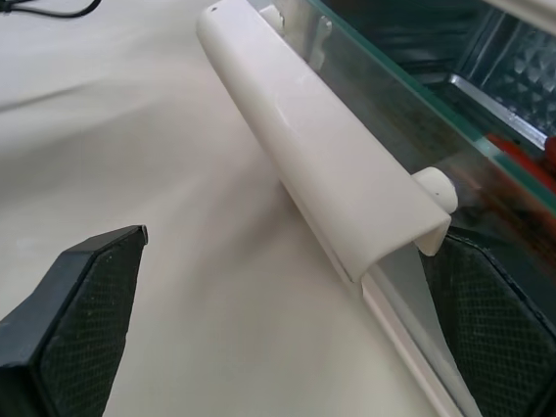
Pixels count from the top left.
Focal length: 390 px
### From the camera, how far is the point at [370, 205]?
About 8.2 centimetres.

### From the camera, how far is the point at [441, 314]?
About 8.5 centimetres.

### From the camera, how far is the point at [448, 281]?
About 8.3 centimetres.

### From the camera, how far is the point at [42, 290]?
About 6.5 centimetres.

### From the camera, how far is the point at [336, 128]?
About 9.6 centimetres.

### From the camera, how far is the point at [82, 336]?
About 6.5 centimetres.

